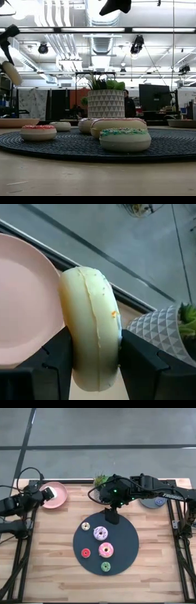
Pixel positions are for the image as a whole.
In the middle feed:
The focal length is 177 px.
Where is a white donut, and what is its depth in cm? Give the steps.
Location: (91, 332)
Edges: (70, 332), (120, 323)
Span in pixels = sqrt((120 - 70)**2 + (332 - 323)**2) = 51 px
Physical span ~ 2.6 cm
Distance = focal length * physical span / span in pixels = 177 * 2.6 / 51 = 9.0 cm
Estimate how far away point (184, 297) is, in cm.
281.8
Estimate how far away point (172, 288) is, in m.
2.675
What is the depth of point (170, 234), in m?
3.243
